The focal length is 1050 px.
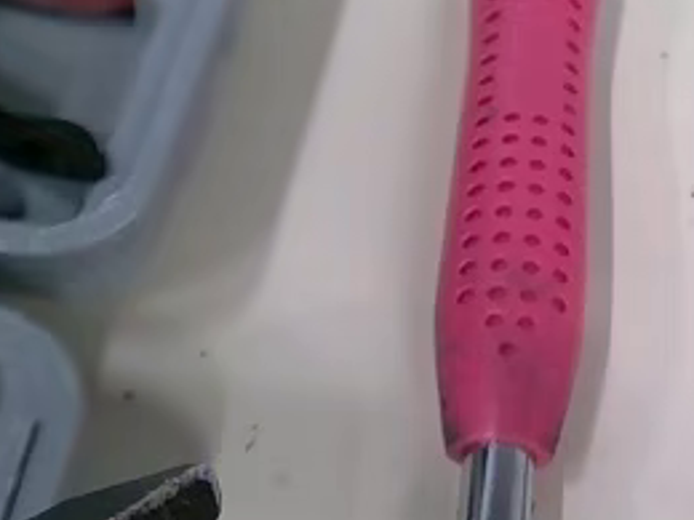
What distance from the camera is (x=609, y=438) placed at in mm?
144

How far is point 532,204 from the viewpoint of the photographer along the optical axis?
0.151 metres

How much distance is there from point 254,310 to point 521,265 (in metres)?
0.038

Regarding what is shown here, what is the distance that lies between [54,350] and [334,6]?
0.081 m

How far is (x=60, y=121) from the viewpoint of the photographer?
158mm

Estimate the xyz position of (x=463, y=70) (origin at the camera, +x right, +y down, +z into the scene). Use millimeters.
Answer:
(20, -31, 179)

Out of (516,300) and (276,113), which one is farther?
(276,113)

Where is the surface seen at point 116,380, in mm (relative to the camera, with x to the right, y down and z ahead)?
(-30, 16, 143)

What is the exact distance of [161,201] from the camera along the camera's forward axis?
6.01 inches

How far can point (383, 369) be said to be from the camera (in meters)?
0.149

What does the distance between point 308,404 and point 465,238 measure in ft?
0.106

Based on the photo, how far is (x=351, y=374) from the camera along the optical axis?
0.149 metres

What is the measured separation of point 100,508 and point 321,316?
0.237 feet

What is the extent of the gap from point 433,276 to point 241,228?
1.14 inches

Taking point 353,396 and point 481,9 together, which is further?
point 481,9

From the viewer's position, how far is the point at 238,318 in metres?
0.152

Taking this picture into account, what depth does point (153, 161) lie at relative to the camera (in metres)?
0.152

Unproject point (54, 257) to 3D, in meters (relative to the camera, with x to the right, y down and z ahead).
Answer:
(-0.037, 0.000, 0.142)

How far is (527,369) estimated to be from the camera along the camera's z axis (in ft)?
0.451
